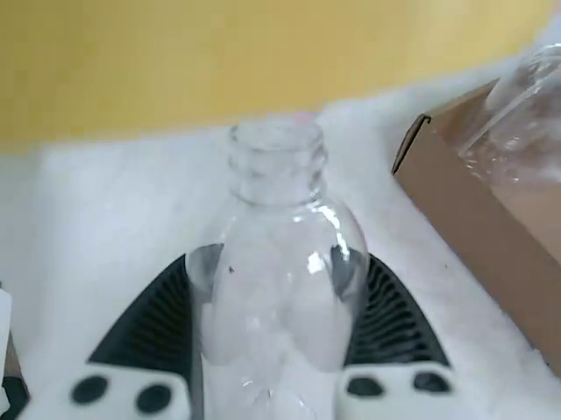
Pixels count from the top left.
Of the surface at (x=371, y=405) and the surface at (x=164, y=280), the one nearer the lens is the surface at (x=371, y=405).
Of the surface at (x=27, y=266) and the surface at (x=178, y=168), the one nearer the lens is the surface at (x=27, y=266).
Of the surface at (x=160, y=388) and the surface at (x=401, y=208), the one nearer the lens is the surface at (x=160, y=388).
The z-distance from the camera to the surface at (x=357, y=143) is 26cm.
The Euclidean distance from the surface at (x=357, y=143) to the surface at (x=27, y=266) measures 20cm.
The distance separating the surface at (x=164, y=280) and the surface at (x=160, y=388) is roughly 4cm.
